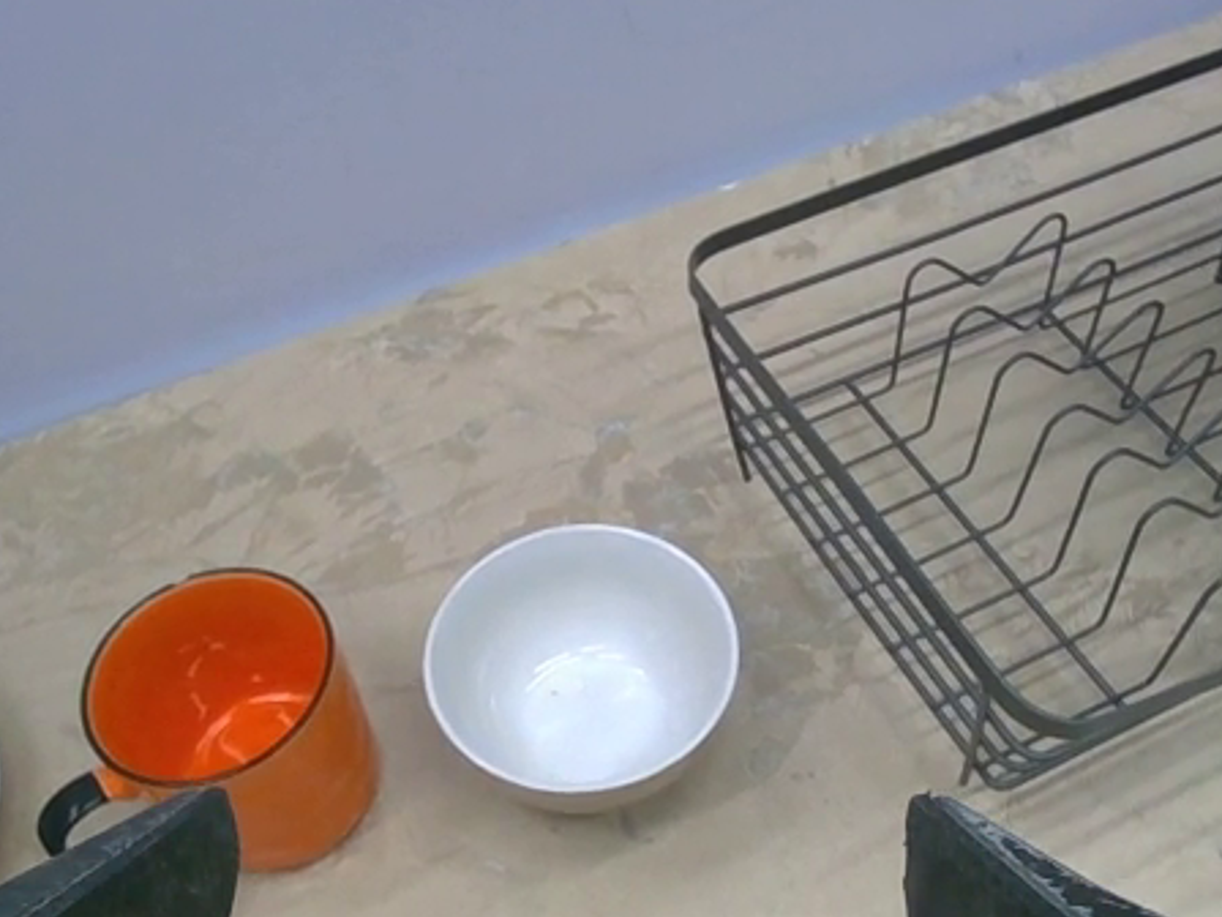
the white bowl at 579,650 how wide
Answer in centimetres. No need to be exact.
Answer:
11 cm
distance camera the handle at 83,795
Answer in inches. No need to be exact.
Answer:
16 in
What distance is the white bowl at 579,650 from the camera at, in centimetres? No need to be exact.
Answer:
48 cm
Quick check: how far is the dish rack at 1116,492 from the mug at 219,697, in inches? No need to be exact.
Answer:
16 in
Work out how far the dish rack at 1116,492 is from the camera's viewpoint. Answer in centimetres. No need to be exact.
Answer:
53 cm
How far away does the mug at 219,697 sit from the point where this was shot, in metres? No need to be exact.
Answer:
0.47 m
